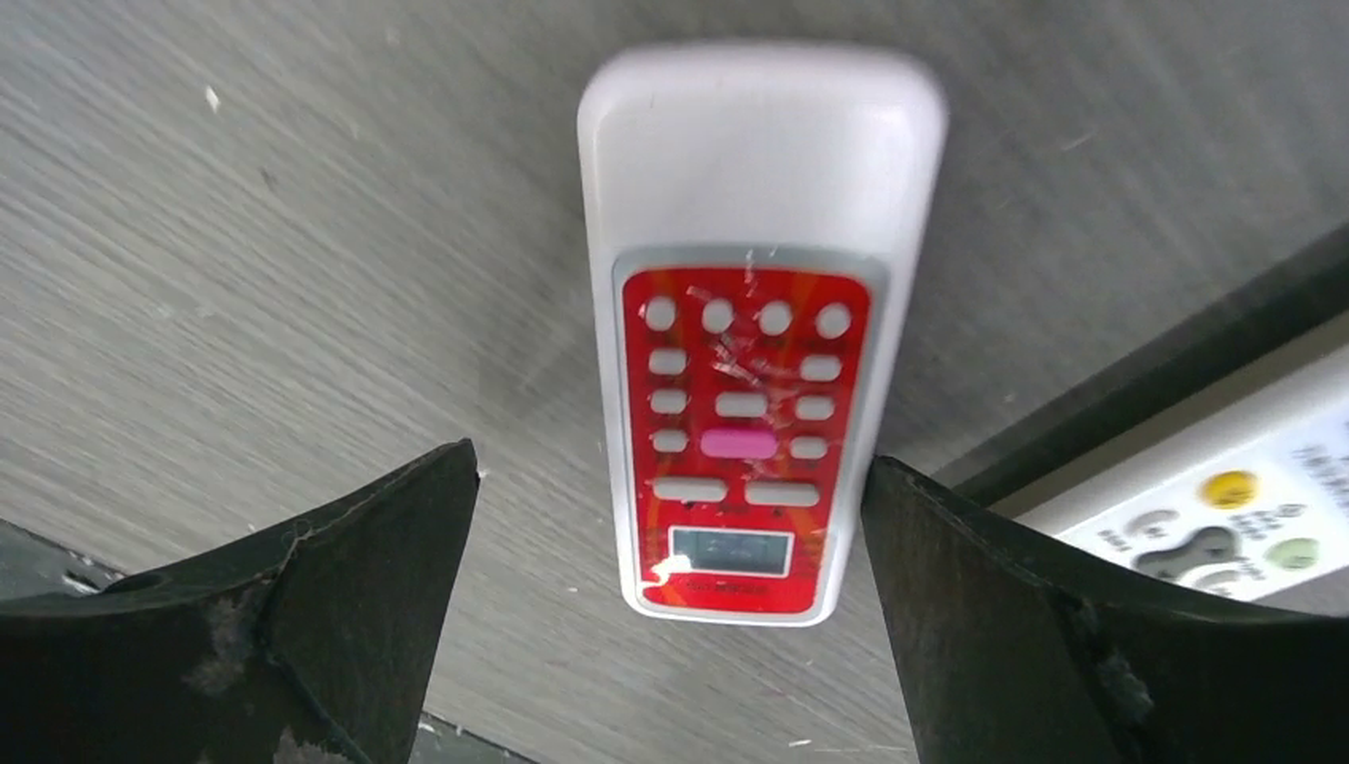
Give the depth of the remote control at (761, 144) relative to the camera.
10.0cm
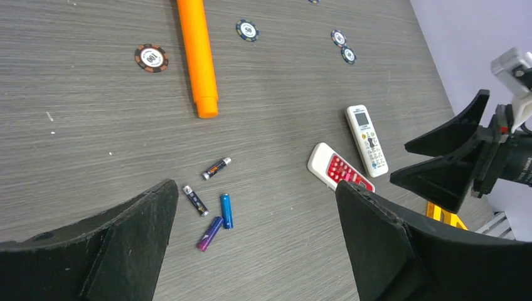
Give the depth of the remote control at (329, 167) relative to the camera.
42.4cm
